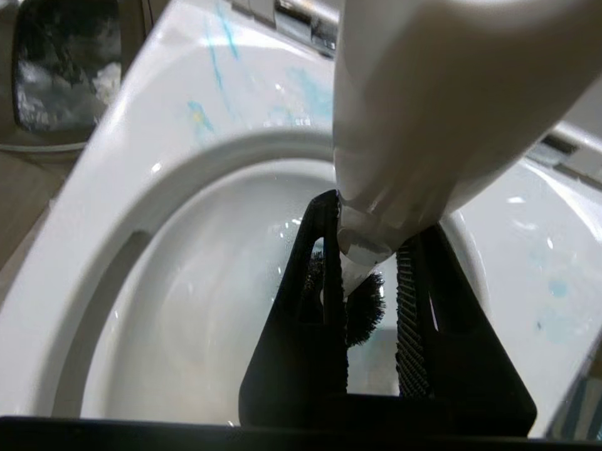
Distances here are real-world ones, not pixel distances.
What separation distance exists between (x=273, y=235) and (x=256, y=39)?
197 mm

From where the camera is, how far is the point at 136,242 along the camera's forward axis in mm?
336

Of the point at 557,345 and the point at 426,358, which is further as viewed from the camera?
the point at 557,345

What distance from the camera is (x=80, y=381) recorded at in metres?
0.322

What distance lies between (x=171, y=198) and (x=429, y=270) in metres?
0.278

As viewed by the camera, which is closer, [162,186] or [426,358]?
[426,358]

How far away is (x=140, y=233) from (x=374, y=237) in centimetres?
27.6

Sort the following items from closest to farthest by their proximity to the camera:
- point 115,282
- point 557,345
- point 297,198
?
point 557,345 → point 115,282 → point 297,198

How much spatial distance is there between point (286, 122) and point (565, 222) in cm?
21.3

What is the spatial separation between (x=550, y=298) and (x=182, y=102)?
30.0 centimetres

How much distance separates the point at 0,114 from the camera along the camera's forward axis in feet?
1.495

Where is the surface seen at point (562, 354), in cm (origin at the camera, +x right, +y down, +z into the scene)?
(17.8, 8.8, 26.3)

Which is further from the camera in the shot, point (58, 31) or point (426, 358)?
point (58, 31)

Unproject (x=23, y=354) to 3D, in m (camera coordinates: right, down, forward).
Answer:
(-0.188, 0.088, 0.284)

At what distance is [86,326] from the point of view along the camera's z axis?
31.5 centimetres

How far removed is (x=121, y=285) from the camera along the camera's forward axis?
34.4cm

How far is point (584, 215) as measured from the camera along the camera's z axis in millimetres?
273

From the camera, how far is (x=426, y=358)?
75 millimetres

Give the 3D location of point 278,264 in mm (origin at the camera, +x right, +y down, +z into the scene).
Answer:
(-24, 42, 447)

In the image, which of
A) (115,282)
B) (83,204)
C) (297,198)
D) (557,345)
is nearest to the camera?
(557,345)

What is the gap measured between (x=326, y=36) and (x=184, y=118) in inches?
4.71

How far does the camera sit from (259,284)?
44.4 cm

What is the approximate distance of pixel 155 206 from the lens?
0.327 m
